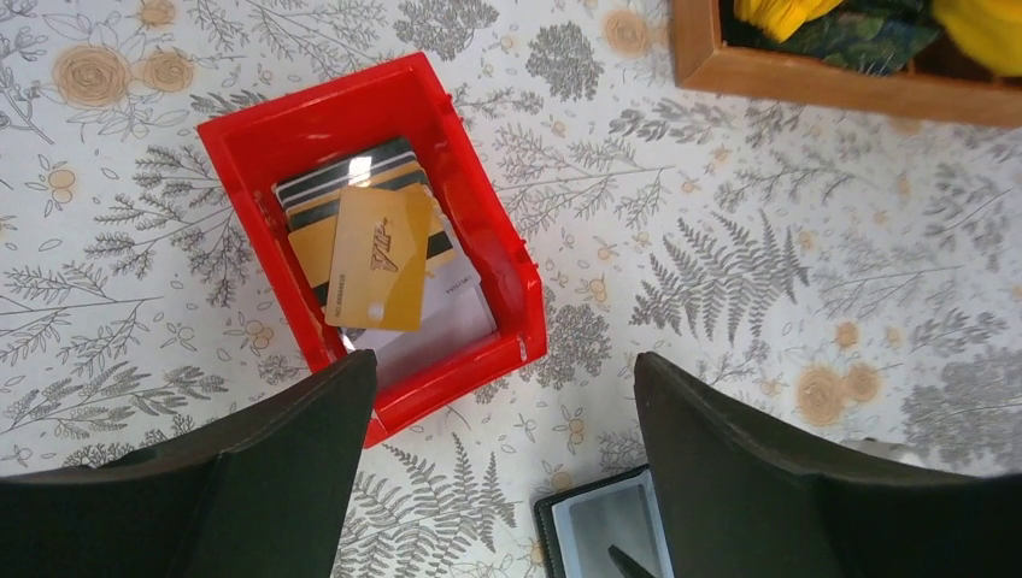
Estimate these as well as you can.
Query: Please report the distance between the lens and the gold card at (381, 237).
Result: Roughly 31.0 cm
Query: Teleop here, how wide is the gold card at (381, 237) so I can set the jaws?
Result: Roughly 5.3 cm
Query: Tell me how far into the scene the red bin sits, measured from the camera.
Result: Roughly 27.5 cm
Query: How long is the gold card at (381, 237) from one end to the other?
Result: Roughly 8.4 cm
